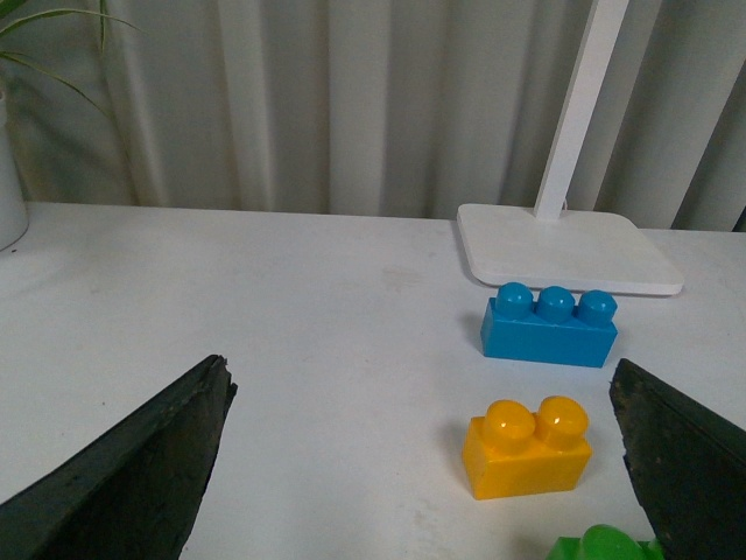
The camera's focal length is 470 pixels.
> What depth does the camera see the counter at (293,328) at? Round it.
Around 40 centimetres
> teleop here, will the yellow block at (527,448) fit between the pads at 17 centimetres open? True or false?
True
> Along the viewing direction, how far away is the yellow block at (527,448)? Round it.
Around 25 centimetres
